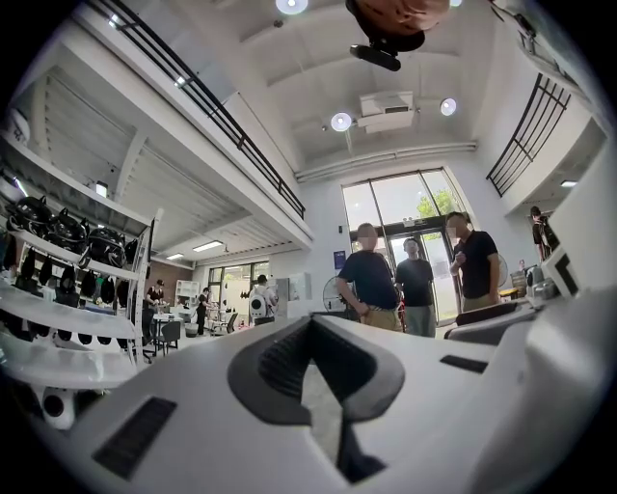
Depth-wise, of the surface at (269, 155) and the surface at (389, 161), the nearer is the surface at (269, 155).
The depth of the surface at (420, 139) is 3.3 m.
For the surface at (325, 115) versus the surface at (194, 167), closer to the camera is the surface at (194, 167).
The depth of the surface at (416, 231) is 3.3 m.
